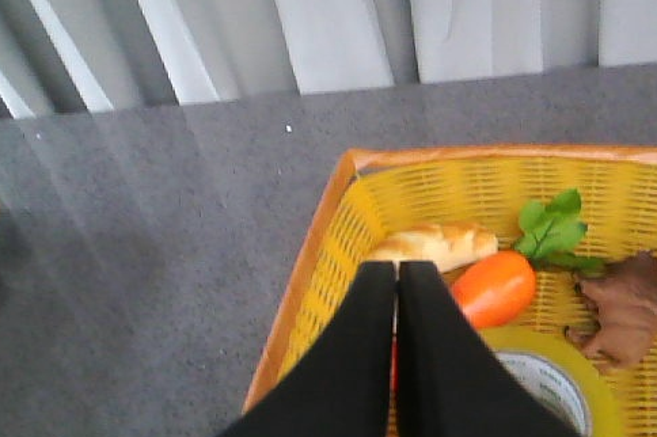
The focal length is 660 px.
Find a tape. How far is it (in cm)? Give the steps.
Pixel: (546, 365)
Endpoints: (505, 327), (622, 435)
Size in pixels = sqrt((622 - 505)**2 + (435 - 327)**2) = 159 px
True size ~ 8.4 cm
Depth = focal length * true size / size in pixels = 660 * 8.4 / 159 = 34.9 cm
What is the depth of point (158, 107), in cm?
73.8
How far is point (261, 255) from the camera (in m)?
0.543
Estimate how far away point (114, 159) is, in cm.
67.6
